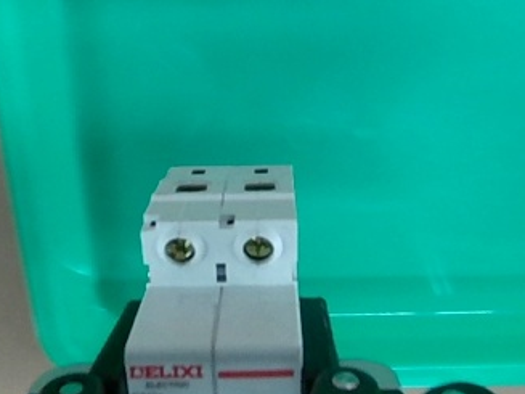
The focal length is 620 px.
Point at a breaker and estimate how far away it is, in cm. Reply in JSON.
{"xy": [214, 344], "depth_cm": 13.1}
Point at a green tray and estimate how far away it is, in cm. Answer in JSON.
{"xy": [495, 39], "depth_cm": 29.1}
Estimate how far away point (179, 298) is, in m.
0.14
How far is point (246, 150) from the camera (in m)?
0.31
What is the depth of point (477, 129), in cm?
30.6
